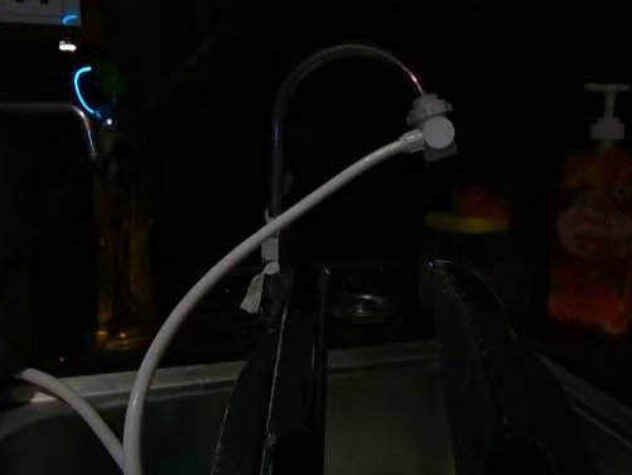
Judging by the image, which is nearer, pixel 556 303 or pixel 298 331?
pixel 298 331

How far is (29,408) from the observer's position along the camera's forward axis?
467 millimetres

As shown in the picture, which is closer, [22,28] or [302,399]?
[302,399]

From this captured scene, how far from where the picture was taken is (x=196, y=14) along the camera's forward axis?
0.54m

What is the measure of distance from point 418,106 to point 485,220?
0.18 m

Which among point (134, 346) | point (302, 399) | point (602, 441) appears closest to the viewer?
point (302, 399)

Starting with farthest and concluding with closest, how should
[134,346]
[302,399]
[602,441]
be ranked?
[134,346]
[602,441]
[302,399]

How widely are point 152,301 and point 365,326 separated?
235 millimetres

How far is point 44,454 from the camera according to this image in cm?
45.0

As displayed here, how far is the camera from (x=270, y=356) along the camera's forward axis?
7.9 cm

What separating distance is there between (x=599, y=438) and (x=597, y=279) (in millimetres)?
186

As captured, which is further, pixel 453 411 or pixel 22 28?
pixel 22 28

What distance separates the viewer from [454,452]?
0.273 feet

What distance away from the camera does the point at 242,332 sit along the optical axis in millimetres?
570

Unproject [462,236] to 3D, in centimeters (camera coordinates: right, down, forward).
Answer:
(17.4, -0.2, 59.8)

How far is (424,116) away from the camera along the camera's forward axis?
48.1 centimetres

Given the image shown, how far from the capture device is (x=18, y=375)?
47.3 cm

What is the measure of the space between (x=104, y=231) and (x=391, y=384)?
1.070 feet

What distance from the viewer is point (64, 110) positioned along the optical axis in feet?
1.29

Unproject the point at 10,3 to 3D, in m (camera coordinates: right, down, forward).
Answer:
(-0.295, -0.227, 0.498)

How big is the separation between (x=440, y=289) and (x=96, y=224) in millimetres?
464

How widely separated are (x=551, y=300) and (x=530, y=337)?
55 mm

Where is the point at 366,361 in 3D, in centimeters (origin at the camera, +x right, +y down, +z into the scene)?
(5.5, 13.0, 55.0)
